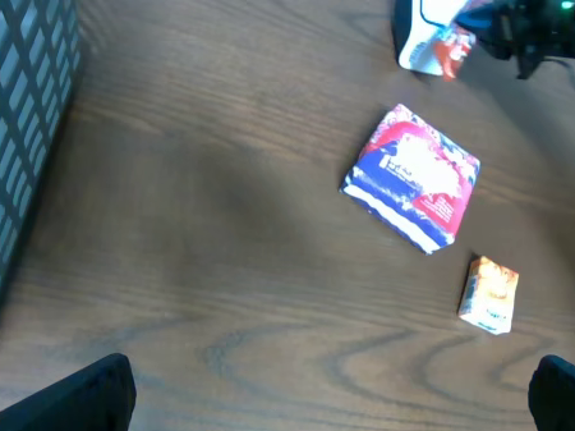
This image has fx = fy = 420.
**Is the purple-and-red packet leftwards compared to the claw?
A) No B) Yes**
A)

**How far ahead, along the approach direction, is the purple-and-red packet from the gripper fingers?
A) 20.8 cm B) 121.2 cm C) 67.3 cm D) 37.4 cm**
D)

